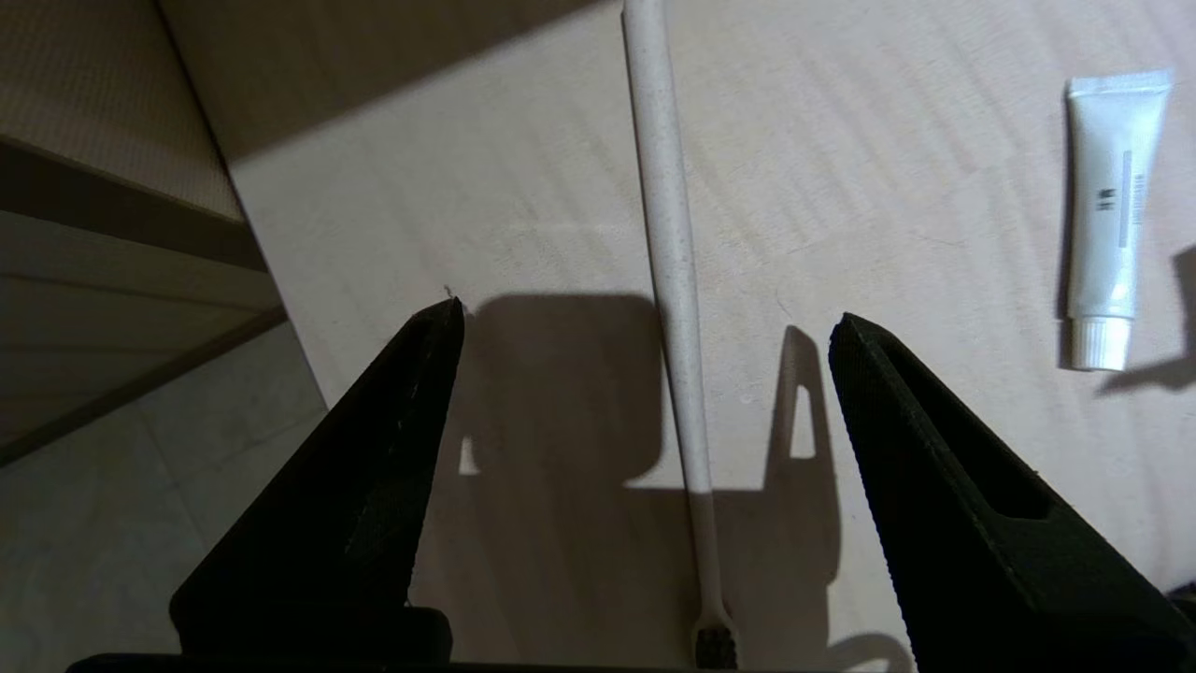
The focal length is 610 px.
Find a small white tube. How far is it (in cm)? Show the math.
Position in the image: (1111, 216)
Opposite edges: (1114, 371), (1118, 74)
Span in pixels = sqrt((1118 - 1114)^2 + (371 - 74)^2) = 297 px
Real span: about 7.5 cm
Distance from the camera = focal length * real span / span in pixels = 610 * 7.5 / 297 = 15.4 cm
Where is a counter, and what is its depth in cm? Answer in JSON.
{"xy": [841, 169], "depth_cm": 15.9}
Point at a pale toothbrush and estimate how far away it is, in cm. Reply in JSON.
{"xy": [669, 243], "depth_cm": 15.4}
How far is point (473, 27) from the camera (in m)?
0.151
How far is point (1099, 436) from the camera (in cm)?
15.6
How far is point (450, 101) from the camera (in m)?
0.151
